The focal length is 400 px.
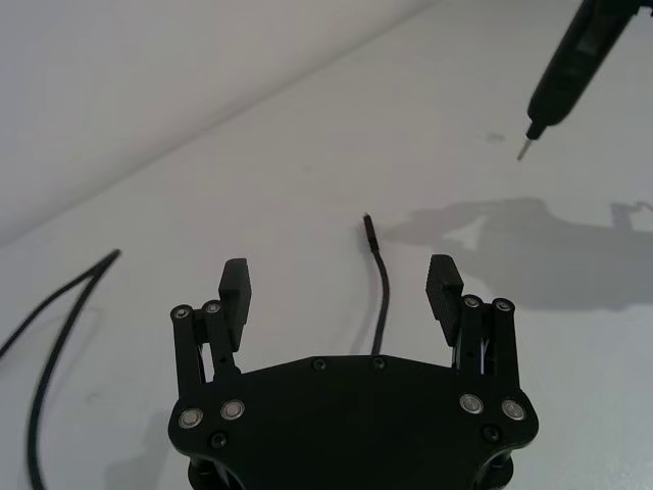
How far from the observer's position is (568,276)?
0.28m

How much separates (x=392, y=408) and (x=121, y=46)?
19.18 inches

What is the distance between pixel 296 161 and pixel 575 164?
28.0 centimetres

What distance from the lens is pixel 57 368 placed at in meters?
0.31

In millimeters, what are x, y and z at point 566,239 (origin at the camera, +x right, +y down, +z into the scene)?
(185, -6, 306)

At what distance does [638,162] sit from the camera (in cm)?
34.8

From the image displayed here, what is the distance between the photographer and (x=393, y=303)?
0.977 ft

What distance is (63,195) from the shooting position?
17.20 inches

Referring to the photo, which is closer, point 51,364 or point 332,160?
point 51,364

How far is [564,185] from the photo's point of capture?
1.143 ft

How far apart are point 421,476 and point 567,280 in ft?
0.82

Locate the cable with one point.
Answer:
(385, 297)

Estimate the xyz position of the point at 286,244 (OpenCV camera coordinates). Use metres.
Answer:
(-0.036, -0.002, 0.367)

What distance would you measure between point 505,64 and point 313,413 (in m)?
0.57

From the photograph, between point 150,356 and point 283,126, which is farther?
point 283,126

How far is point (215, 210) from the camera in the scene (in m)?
0.42

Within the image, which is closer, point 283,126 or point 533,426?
point 533,426

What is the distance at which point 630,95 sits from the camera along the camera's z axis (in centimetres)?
42.5
